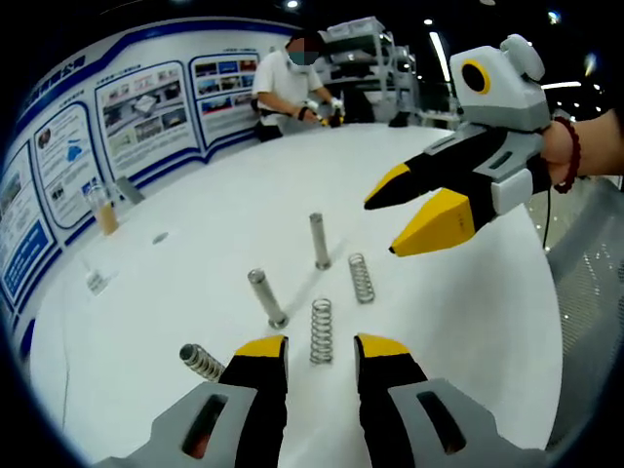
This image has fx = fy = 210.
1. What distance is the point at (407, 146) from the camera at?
64 cm
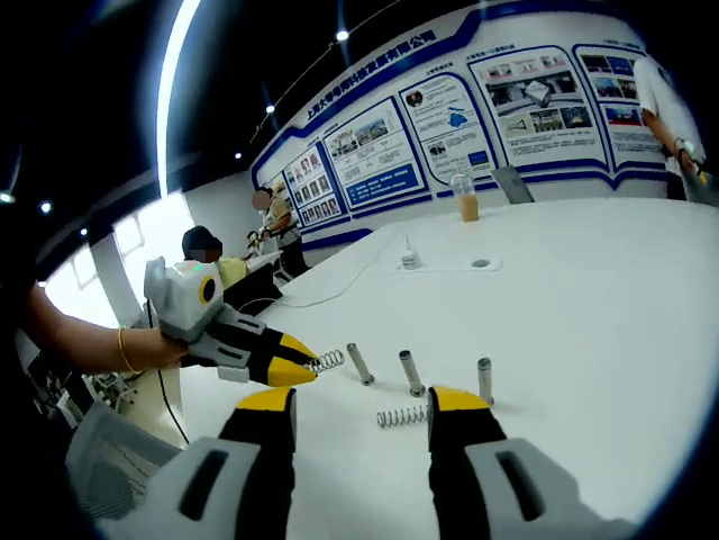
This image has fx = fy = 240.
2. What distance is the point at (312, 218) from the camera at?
367 cm
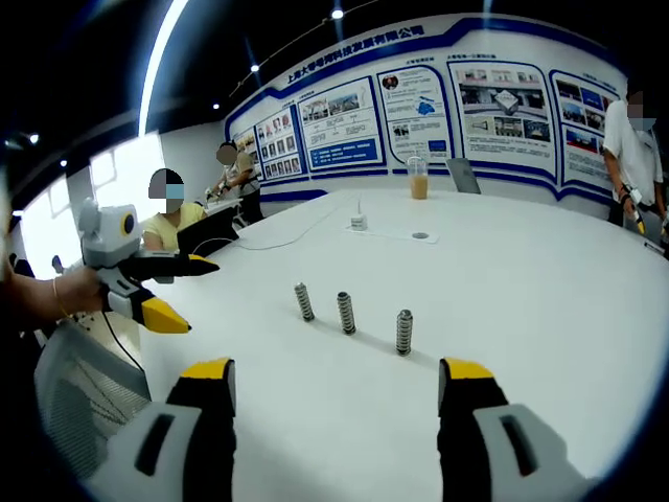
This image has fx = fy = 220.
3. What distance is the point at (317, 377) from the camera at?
21 cm
